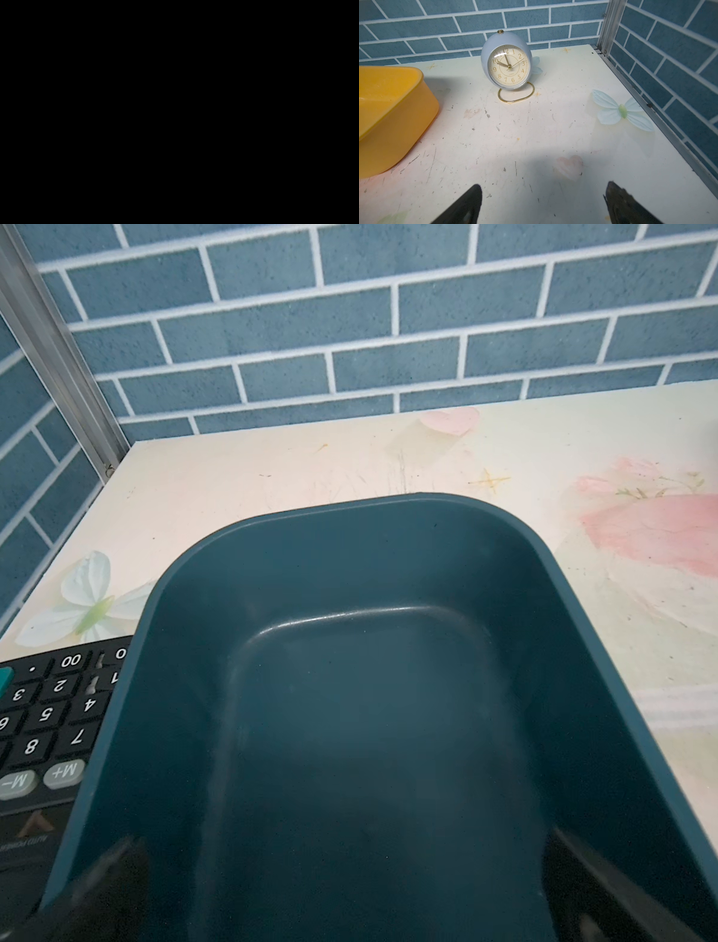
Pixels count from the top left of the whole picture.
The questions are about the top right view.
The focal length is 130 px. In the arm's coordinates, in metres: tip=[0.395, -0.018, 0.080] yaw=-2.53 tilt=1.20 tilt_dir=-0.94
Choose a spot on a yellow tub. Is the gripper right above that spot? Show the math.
Yellow tub: pixel (393, 124)
Where the gripper would land: (542, 205)
Gap right in the image ≈ -0.189 m
Gap up in the image ≈ 0.072 m
Image right, in the arm's axes = (cos(yaw), sin(yaw)) = (cos(-2.53), sin(-2.53)) = (-0.819, -0.574)
Image up, in the arm's axes = (-sin(yaw), cos(yaw)) = (0.574, -0.819)
Move = gap right × image right + gap up × image up = -0.189 × (-0.819, -0.574) + 0.072 × (0.574, -0.819) = (0.196, 0.050) m
Target = tip + move = (0.395, -0.018) + (0.196, 0.050) = (0.591, 0.032) m
Distance to move = √(0.196² + 0.050²) = 0.202 m
Lined up (within 0.02 m)? 0.202 ≥ 0.02, so no
